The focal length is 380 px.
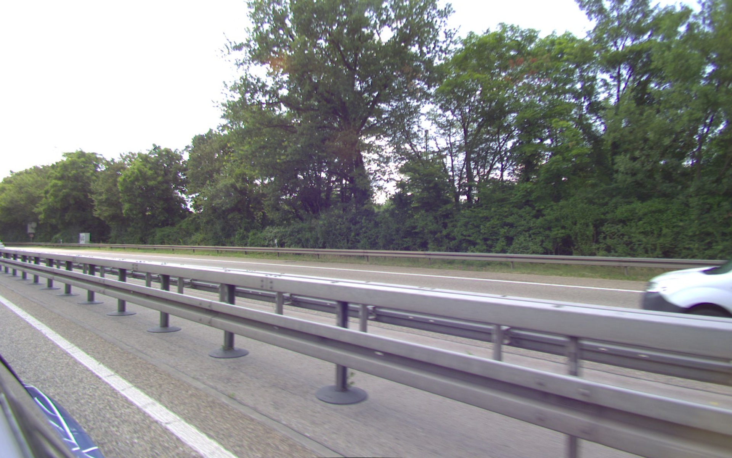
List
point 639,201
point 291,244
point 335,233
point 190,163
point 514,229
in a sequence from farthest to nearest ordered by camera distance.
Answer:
point 190,163 > point 291,244 > point 335,233 > point 514,229 > point 639,201

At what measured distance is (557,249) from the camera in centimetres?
1748

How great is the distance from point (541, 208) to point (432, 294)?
13848mm

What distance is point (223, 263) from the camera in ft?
84.7

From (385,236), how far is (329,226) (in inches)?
190

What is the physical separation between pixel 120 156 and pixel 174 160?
10917 millimetres

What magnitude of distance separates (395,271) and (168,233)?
34.4 meters

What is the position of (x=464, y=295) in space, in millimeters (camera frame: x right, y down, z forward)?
(3025, 1895, 11008)

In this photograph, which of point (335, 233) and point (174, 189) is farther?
point (174, 189)

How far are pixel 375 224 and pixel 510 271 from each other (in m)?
11.3

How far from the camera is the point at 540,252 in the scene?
17300mm

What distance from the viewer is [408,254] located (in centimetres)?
2327

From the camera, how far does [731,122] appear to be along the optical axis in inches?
562

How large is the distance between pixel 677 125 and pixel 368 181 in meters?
15.0

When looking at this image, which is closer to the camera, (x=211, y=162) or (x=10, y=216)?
(x=211, y=162)

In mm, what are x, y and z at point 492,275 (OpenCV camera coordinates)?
(5584, 1949, 16033)

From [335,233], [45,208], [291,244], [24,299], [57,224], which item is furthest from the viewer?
[45,208]

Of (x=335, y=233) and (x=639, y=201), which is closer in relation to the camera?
(x=639, y=201)

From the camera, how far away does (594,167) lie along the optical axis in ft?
62.3

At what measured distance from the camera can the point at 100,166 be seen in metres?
60.6

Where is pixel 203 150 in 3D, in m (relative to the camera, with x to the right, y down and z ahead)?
(-16.12, -7.66, 39.11)

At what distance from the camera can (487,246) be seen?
64.2 ft

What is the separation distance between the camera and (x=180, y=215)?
45.5 meters
